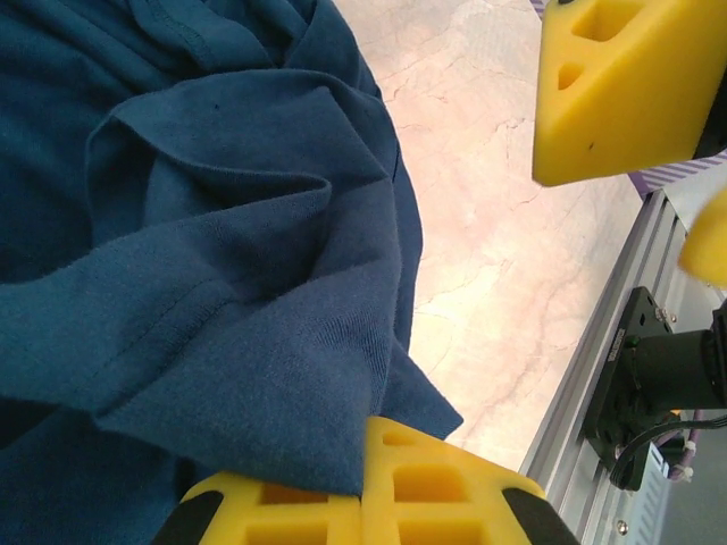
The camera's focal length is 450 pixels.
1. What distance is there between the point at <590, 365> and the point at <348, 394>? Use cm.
approximately 35.3 cm
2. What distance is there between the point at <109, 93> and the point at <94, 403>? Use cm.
approximately 15.2 cm
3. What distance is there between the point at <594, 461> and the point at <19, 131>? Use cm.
approximately 39.7 cm
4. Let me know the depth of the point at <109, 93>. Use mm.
approximately 179 mm
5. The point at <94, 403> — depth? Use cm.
approximately 7.5 cm
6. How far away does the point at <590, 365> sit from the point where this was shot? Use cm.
approximately 36.3 cm
